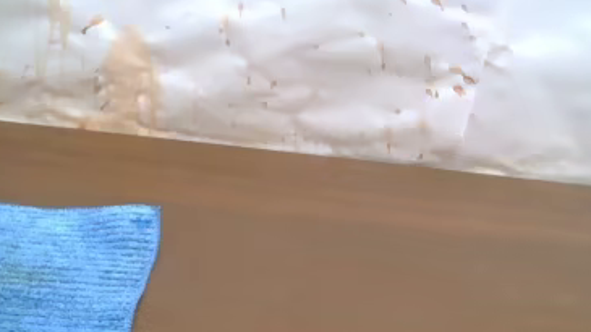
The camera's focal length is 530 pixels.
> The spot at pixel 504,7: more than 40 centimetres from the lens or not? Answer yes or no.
yes
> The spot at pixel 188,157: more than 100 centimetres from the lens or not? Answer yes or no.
no
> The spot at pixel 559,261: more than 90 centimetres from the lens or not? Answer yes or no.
no
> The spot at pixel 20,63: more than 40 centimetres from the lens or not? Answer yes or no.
yes
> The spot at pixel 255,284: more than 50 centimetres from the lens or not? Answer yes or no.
no
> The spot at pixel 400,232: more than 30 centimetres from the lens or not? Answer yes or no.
yes
